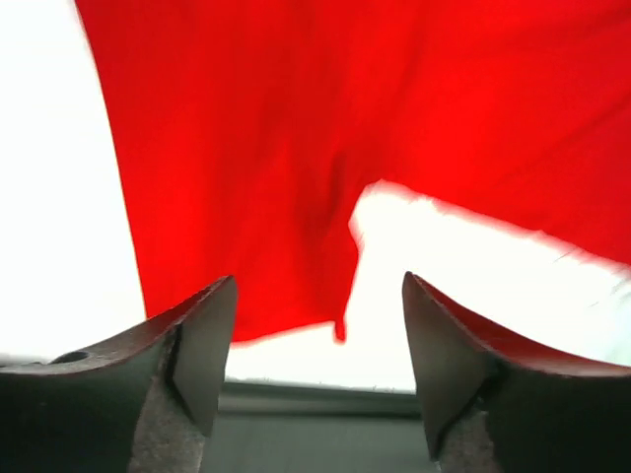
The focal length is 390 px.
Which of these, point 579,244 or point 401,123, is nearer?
point 401,123

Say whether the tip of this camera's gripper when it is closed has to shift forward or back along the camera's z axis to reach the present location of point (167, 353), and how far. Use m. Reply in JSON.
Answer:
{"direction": "back", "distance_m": 0.065}

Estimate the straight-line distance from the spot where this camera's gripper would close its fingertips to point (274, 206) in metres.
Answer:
0.126

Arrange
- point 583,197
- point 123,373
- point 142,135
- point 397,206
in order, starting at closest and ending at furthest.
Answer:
point 123,373 < point 142,135 < point 397,206 < point 583,197

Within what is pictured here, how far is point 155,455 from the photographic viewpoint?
0.259 feet

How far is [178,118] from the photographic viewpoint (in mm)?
230

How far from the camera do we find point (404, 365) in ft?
1.165

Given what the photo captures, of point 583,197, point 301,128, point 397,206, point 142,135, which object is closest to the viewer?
point 142,135

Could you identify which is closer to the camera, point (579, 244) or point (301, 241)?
point (301, 241)

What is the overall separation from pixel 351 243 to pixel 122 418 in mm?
236

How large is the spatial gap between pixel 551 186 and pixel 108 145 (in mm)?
346

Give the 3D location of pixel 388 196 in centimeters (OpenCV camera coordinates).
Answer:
(5.1, -3.1, 29.2)

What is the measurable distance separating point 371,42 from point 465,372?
228mm

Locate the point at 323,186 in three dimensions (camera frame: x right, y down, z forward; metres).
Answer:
(0.002, -0.036, 0.272)

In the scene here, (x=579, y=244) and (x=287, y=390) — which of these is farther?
(x=579, y=244)

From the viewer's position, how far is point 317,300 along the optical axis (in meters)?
0.301

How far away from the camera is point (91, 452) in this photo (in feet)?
0.200

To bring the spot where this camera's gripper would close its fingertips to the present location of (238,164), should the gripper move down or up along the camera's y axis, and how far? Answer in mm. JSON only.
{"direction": "up", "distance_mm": 66}

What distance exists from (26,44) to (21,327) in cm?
16.8

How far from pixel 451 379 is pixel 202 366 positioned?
2.63 inches

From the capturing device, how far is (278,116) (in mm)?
247

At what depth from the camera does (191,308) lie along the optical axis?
106 millimetres

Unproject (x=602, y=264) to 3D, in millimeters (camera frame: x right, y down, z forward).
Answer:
(291, 27, 394)

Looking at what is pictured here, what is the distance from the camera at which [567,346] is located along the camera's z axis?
1.379 feet

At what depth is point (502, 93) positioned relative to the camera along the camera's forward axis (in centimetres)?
29.0

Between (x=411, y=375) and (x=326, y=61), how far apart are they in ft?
0.923

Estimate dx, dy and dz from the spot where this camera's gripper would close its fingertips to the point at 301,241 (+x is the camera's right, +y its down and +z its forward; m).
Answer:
(-0.013, -0.016, 0.131)
